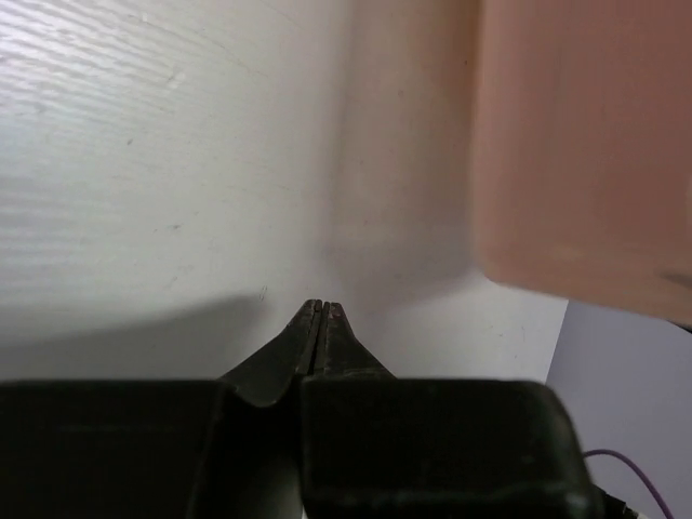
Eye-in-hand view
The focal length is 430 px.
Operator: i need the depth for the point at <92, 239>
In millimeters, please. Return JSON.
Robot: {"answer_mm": 121}
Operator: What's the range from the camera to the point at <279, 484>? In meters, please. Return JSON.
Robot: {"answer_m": 0.064}
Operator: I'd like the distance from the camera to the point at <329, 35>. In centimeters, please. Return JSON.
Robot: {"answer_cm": 17.0}
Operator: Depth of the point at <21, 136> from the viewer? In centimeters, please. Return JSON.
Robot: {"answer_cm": 10.3}
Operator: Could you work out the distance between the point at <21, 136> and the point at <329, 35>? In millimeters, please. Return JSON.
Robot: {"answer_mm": 117}
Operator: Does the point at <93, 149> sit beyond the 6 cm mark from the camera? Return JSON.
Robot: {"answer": true}
